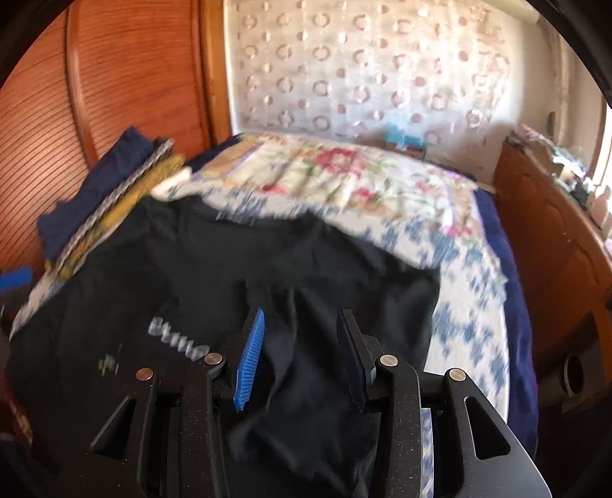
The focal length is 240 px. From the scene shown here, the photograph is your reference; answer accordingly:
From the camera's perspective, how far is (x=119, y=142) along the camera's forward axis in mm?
303

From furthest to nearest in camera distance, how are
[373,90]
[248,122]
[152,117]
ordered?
1. [248,122]
2. [373,90]
3. [152,117]

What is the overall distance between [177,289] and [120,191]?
216 millimetres

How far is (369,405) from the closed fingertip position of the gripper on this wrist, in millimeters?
72

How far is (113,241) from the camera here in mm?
268

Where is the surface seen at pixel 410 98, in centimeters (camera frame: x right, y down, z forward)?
(87.7, -121.9, 140.2)

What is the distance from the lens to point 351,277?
240mm

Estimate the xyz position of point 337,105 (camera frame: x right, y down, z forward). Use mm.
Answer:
(316, -1231, 1667)

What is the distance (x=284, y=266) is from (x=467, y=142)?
2011 millimetres

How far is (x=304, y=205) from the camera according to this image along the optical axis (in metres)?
0.34

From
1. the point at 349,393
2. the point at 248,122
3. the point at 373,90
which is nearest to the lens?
the point at 349,393

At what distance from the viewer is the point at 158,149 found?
0.34 meters

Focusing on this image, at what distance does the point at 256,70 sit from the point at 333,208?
6.828 feet

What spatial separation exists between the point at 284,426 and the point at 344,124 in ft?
6.79

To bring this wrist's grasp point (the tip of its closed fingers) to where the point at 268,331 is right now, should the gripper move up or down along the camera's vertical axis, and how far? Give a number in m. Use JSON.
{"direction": "down", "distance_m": 0.031}

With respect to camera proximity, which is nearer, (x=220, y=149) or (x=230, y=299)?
(x=230, y=299)

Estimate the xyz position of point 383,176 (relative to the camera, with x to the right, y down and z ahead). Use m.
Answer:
(0.387, -0.355, 0.992)

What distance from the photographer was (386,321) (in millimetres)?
201

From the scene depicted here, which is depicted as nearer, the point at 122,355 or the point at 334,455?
the point at 334,455

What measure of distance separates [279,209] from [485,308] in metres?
0.30

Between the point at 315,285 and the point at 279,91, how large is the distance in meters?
2.10

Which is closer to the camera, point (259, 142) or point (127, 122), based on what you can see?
point (127, 122)

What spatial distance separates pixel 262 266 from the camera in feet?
0.83

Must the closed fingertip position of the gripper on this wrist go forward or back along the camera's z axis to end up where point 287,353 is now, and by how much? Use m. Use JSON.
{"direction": "forward", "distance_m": 0.057}

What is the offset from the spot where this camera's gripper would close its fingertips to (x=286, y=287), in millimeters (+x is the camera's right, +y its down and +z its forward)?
(-13, -3, 104)

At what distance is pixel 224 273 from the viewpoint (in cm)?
24.8

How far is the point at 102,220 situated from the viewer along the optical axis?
271mm
